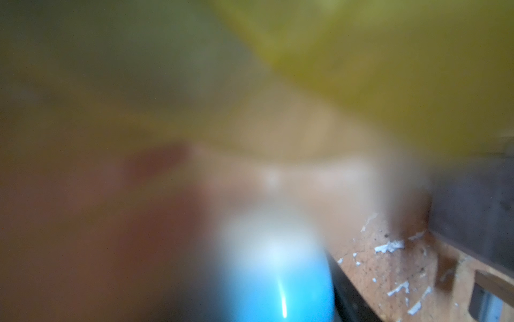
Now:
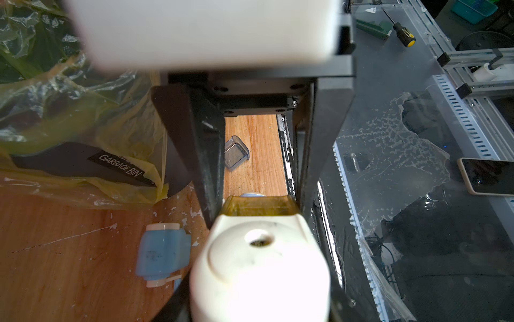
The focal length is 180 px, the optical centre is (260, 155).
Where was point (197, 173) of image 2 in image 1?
moved
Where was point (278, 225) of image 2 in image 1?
moved
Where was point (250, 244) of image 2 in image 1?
moved
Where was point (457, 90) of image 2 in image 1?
out of view
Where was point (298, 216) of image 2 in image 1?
moved
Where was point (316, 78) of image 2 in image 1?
moved
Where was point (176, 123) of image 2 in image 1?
moved
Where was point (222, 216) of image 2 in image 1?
moved
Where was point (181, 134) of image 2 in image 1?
moved
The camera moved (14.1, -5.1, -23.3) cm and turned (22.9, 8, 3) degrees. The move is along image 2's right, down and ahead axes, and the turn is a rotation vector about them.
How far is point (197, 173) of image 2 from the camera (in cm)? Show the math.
Same point in image 1: it moved, so can't triangulate
Estimated depth ≈ 9.0 cm
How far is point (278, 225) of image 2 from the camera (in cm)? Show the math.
Same point in image 1: it moved, so can't triangulate
Estimated depth ≈ 7.1 cm
